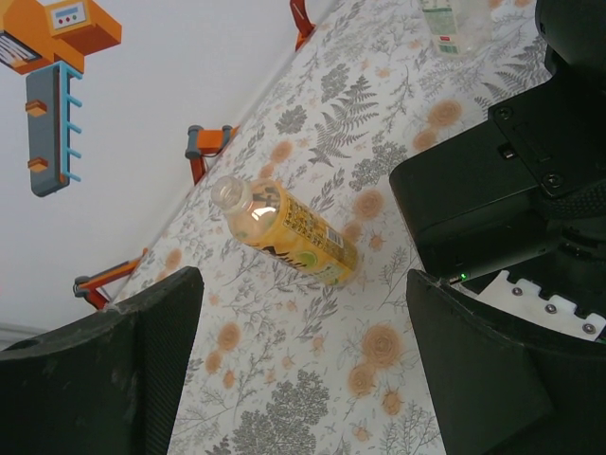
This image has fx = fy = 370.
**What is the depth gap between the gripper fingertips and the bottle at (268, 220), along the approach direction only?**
0.125 m.

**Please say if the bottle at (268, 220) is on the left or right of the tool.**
Left.

